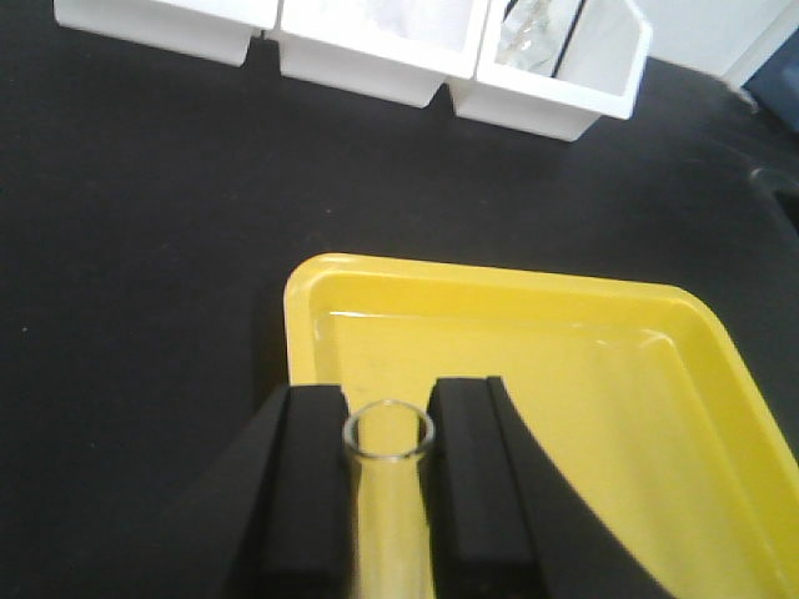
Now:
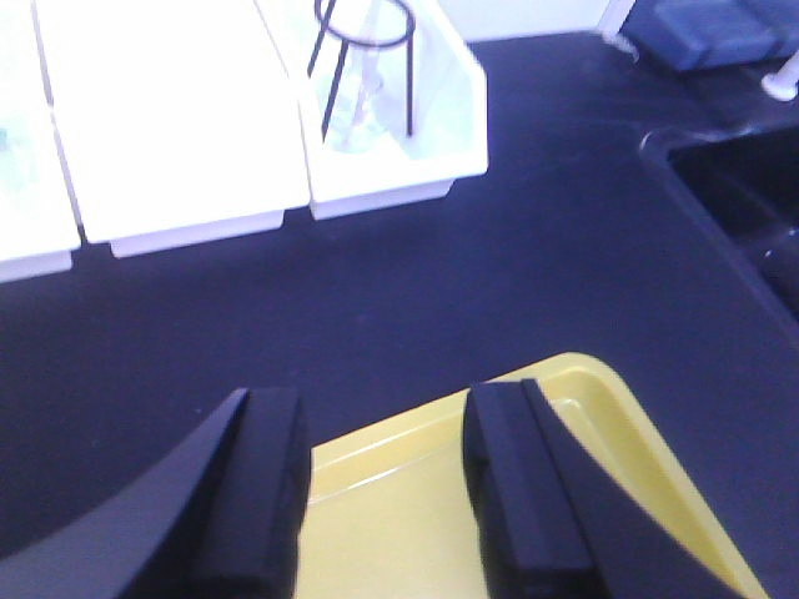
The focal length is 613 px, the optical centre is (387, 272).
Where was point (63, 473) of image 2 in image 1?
[195, 210]
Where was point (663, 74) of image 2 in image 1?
[777, 131]
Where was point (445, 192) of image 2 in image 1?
[575, 137]
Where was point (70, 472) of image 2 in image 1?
[203, 212]
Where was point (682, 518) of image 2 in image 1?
[763, 459]
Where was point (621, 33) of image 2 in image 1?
[744, 87]
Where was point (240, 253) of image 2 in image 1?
[384, 114]
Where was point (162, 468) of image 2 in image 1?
on the gripper
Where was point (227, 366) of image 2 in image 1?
[357, 190]
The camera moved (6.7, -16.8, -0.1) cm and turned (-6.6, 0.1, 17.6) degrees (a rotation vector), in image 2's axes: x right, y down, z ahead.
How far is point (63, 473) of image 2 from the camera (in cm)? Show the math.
Same point in image 1: (195, 210)
Lens distortion: small
With the camera's turn undone = (195, 210) rotated by (6.6, -0.1, -17.6) degrees = (171, 201)
Parallax in y = 201 − 473 = -272 px
Pixels from centre = 201 − 272 = -71 px
Depth = (focal length × move down − pixels from centre × move ahead) ÷ parallax = (613 × (-16.8) − (-71) × (-0.1)) ÷ (-272) = (-10298.4 − 7.1) ÷ (-272) = -10305.5 ÷ (-272) = 37.9 cm
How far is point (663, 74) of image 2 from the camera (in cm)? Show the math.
Same point in image 1: (777, 131)
Lens distortion: small
With the camera's turn undone = (777, 131) rotated by (6.6, -0.1, -17.6) degrees = (719, -63)
Parallax in y = -63 − 74 = -137 px
Pixels from centre = -63 − 272 = -335 px
Depth = (focal length × move down − pixels from centre × move ahead) ÷ parallax = (613 × (-16.8) − (-335) × (-0.1)) ÷ (-137) = (-10298.4 − 33.5) ÷ (-137) = -10331.9 ÷ (-137) = 75.4 cm
